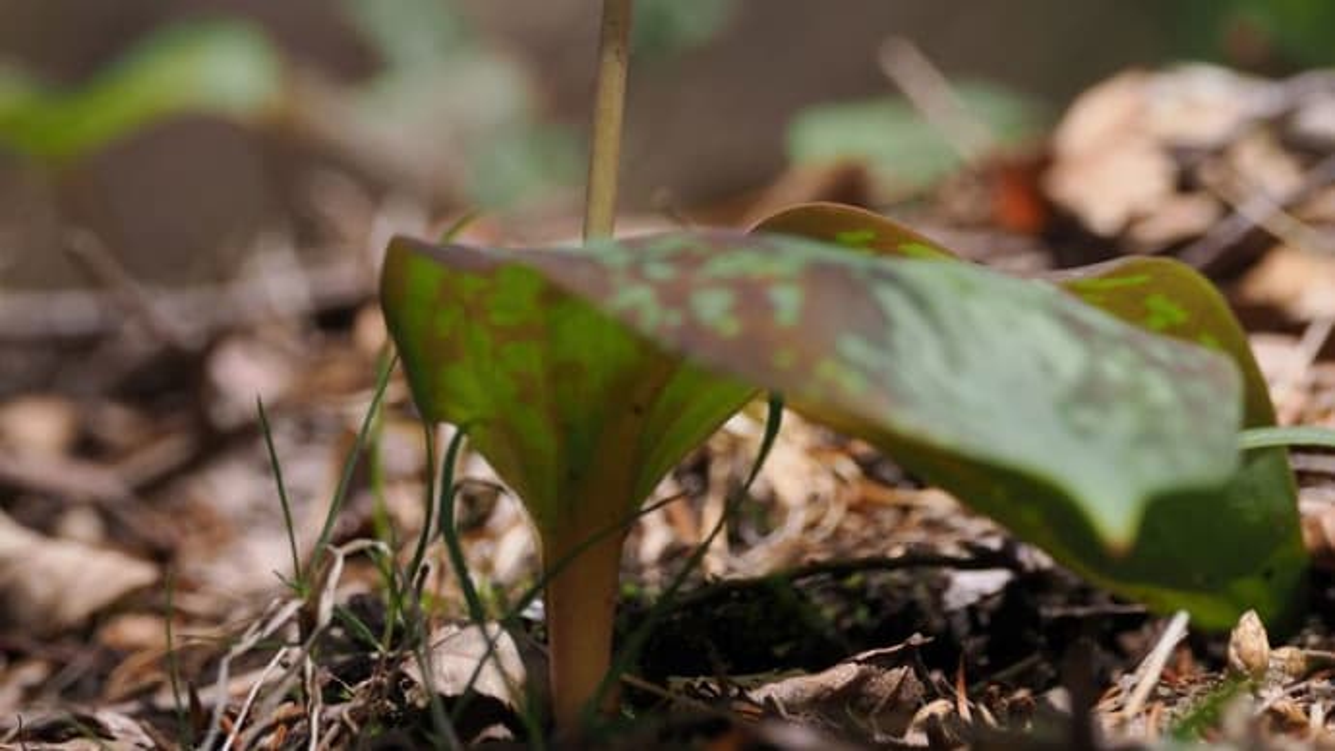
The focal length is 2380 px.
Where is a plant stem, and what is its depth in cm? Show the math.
Location: (579, 624)
Edge pixels: (571, 732), (577, 533)
Size in the image = √((577 - 571)² + (732 - 533)²) = 199 px
True size ≈ 2.1 cm
Depth = focal length · true size / size in the image = 2380 · 2.1 / 199 = 25.1 cm
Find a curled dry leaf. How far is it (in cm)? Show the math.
Location: (854, 691)
Edge pixels: (751, 697), (923, 686)
Size in the image = √((923 - 751)² + (697 - 686)²) = 172 px
True size ≈ 1.9 cm
Depth = focal length · true size / size in the image = 2380 · 1.9 / 172 = 26.3 cm
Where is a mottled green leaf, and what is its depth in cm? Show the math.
Location: (947, 380)
Edge pixels: (453, 252), (1219, 479)
Size in the image = √((1219 - 453)² + (479 - 252)²) = 799 px
True size ≈ 6.8 cm
Depth = focal length · true size / size in the image = 2380 · 6.8 / 799 = 20.3 cm
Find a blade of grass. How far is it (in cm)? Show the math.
Location: (693, 562)
Edge pixels: (589, 717), (782, 399)
Size in the image = √((782 - 589)² + (717 - 399)²) = 372 px
True size ≈ 3.7 cm
Depth = focal length · true size / size in the image = 2380 · 3.7 / 372 = 23.7 cm
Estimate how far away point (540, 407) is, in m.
0.24
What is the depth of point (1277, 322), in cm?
38.5
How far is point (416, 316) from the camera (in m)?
0.24
